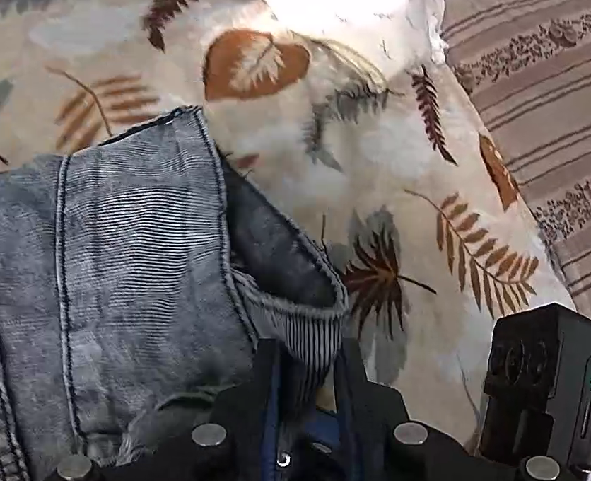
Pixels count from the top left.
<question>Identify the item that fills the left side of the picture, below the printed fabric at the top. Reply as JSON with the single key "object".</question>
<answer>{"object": "grey denim garment"}</answer>
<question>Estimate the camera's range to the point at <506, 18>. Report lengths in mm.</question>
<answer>599 mm</answer>
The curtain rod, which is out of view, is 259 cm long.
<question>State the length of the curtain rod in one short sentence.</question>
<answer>The curtain rod is 259 cm long.</answer>
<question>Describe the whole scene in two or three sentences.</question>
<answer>A grey denim-like garment with raised seams lies on a cream fabric printed with brown, orange and grey leaves. Black gripper fingers reach in from the bottom edge, close to a folded, open part of the garment. A striped fabric with patterned bands is visible in the top right corner.</answer>
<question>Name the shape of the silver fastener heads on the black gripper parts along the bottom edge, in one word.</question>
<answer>Round</answer>
